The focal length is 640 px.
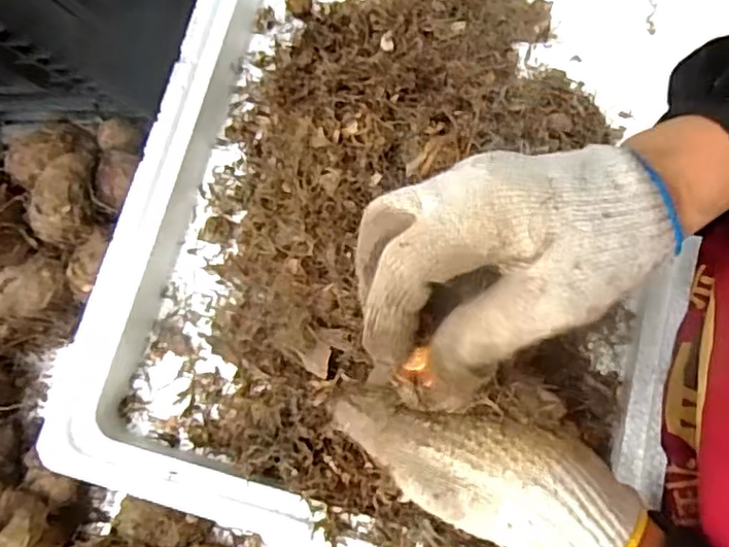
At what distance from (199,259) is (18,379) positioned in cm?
15.8

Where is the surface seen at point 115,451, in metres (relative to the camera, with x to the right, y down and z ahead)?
(-0.155, 0.111, 0.428)

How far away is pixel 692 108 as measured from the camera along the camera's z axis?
0.27 meters

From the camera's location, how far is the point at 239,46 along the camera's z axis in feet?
1.69

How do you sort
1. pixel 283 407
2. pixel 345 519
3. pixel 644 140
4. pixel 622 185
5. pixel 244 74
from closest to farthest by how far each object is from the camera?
pixel 622 185, pixel 644 140, pixel 345 519, pixel 283 407, pixel 244 74

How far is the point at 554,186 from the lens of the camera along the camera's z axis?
241mm

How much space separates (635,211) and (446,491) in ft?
0.43

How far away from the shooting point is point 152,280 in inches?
19.15

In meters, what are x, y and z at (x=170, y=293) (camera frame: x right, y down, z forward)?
(-0.140, 0.013, 0.483)

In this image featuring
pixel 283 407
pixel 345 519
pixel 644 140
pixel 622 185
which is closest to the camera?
pixel 622 185

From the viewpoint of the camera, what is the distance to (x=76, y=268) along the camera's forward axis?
1.522 ft

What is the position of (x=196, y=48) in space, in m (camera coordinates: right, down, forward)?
(-0.122, -0.166, 0.474)

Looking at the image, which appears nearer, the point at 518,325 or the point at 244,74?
the point at 518,325

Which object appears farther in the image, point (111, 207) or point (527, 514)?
point (111, 207)

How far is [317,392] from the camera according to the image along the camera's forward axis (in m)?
0.42

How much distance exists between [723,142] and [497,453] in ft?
0.52

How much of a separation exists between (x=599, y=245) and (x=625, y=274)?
17mm

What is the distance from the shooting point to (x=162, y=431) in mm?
463

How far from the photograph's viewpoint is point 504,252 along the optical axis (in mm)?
242

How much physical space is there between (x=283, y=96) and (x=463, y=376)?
0.990 ft

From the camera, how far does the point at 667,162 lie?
0.842 feet

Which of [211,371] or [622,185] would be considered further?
[211,371]
